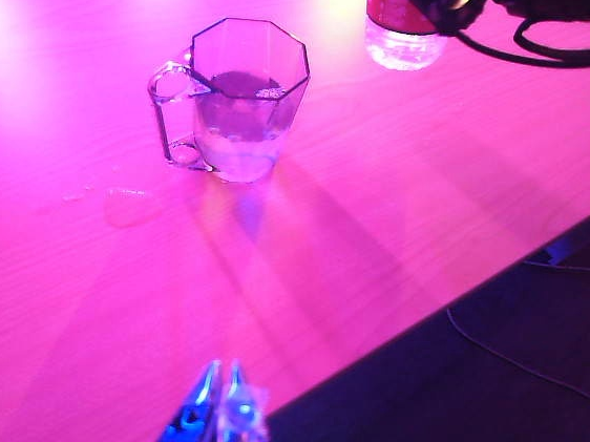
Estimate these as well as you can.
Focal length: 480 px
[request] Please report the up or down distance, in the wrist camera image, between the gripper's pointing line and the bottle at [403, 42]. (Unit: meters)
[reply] Up: 0.002 m.
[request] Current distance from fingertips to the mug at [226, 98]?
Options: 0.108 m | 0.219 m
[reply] 0.219 m
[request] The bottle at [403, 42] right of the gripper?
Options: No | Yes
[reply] Yes
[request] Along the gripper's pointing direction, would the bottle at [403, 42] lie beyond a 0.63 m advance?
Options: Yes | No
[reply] No
